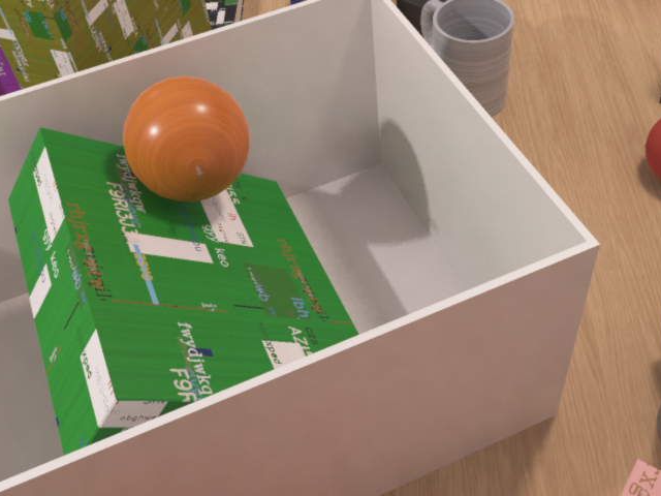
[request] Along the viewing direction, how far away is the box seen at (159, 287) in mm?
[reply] The depth is 439 mm.
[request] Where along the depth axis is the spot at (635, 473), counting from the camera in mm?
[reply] Somewhere near 306 mm.
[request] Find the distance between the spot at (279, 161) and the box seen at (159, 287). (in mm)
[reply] roughly 209 mm
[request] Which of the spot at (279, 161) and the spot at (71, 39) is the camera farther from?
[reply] The spot at (279, 161) is more distant.
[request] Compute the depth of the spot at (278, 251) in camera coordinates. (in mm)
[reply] I'd estimate 530 mm.
